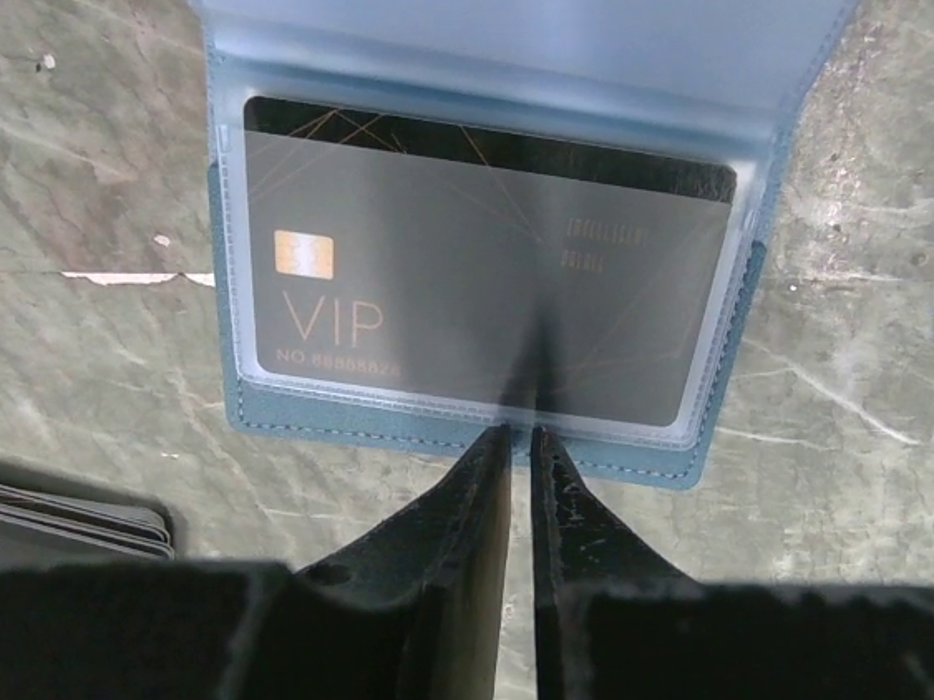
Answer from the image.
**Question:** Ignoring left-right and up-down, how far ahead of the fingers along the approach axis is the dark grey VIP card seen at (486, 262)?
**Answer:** Close to 16mm.

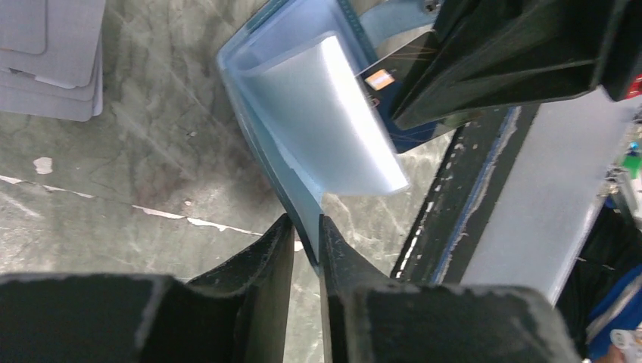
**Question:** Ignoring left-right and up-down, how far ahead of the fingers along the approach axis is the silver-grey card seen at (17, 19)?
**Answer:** Close to 27mm.

